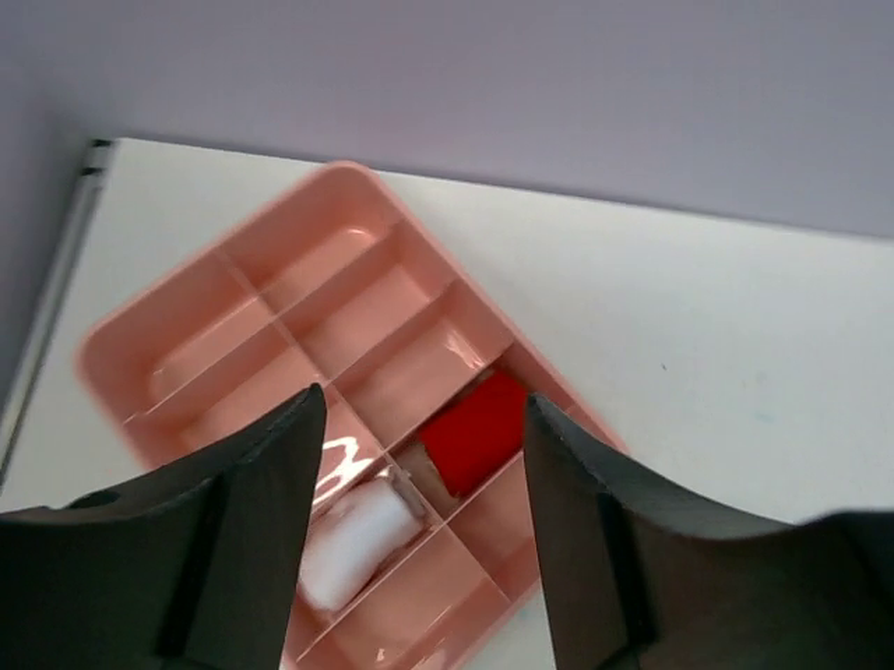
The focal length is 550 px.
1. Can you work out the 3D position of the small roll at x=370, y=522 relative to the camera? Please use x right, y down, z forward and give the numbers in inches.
(-1.9, 4.7, 14.0)
